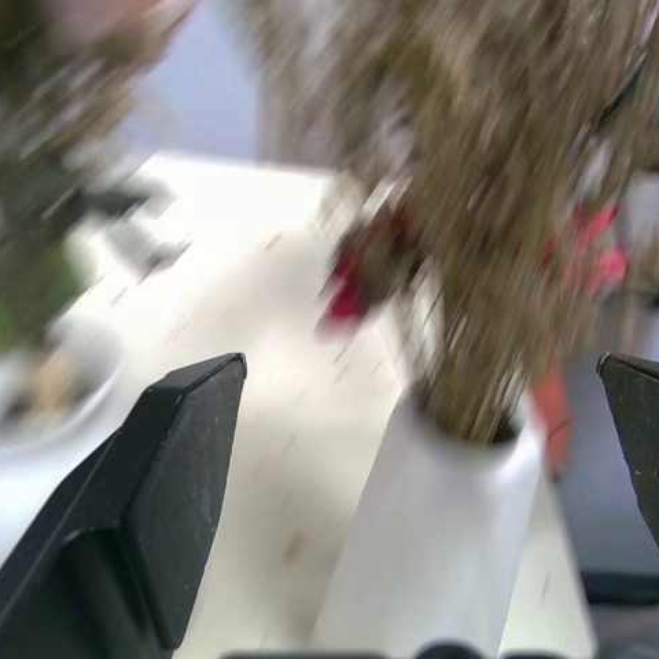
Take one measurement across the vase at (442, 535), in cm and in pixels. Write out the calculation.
Real size ≈ 5.7 cm
Edge pixels: (354, 513), (521, 555)
Size in the image = sqrt((521 - 354)^2 + (555 - 513)^2) = 172 px
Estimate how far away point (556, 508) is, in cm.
29.9
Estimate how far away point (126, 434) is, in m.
0.069
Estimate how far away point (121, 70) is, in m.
0.147
